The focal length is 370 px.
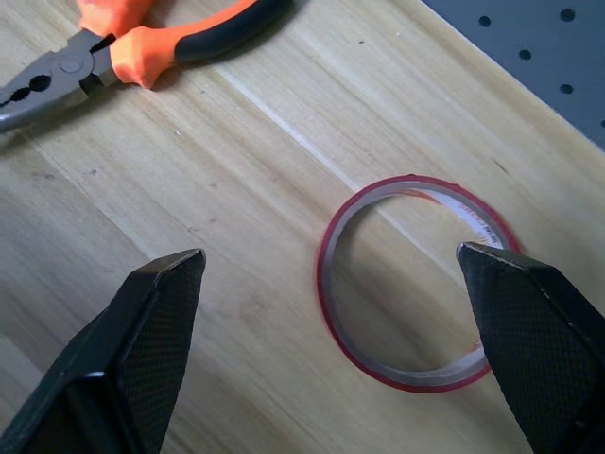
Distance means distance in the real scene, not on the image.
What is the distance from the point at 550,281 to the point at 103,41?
0.570ft

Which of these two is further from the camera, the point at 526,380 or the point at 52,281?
the point at 52,281

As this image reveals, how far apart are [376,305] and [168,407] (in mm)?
93

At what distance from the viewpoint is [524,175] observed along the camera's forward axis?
16.6cm

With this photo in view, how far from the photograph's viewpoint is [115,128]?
151 mm

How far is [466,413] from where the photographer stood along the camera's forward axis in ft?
0.47

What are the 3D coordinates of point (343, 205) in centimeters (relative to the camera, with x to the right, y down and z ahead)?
(1.8, -0.9, 15.4)

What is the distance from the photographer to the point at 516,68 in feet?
0.57

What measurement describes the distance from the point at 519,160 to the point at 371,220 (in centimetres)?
7.5

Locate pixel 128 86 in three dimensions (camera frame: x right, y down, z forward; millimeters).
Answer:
(-71, -59, 155)

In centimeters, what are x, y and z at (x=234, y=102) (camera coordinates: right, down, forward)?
(-2.7, -5.3, 15.9)

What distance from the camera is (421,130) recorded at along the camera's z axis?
165 millimetres

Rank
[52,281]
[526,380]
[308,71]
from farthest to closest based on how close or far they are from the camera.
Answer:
[308,71]
[52,281]
[526,380]

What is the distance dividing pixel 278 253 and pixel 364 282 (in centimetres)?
3.6

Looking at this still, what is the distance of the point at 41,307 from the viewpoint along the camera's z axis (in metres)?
0.14

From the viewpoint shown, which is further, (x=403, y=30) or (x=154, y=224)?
(x=403, y=30)

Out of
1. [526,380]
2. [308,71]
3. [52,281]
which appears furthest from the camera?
[308,71]

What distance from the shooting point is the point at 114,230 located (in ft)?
0.47

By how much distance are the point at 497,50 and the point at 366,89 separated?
2.65 inches

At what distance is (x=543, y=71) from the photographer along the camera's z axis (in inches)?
6.78

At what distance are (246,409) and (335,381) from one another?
1.35 inches

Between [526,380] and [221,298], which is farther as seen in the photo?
[221,298]

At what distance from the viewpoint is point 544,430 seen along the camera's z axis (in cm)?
6.9
